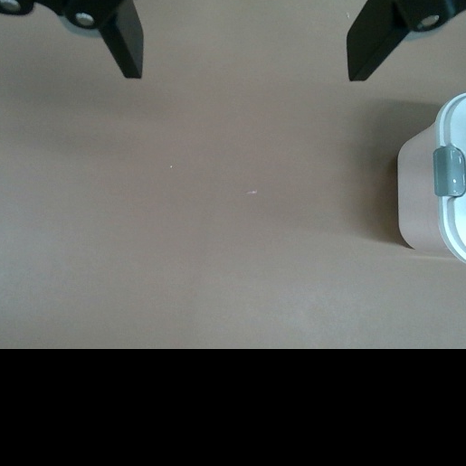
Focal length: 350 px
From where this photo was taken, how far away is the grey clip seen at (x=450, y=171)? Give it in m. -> About 0.439 metres.
